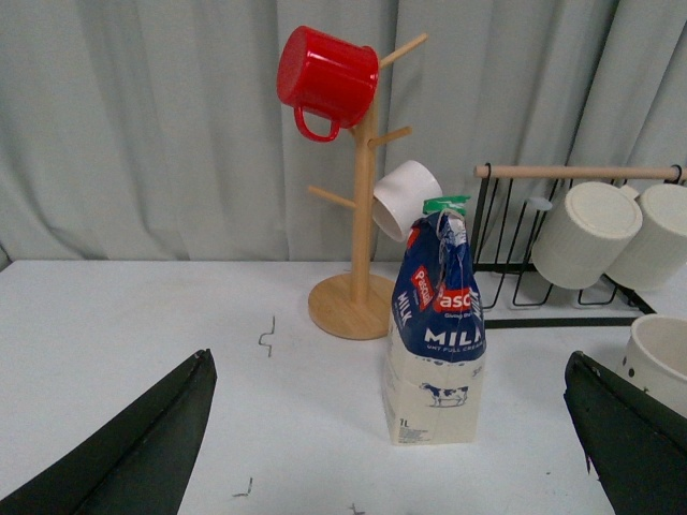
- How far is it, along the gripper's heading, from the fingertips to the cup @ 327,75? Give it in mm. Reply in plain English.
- Measured along the approach axis, the fingertips are short of the cup @ 327,75 by 313 mm.
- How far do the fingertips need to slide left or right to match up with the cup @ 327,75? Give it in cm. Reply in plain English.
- Laterally, the cup @ 327,75 lies away from the gripper tips by 2.2 cm left.
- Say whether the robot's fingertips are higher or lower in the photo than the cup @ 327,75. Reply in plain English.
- In the photo, the robot's fingertips appear lower than the cup @ 327,75.
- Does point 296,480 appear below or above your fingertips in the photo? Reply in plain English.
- In the photo, point 296,480 is below the fingertips.
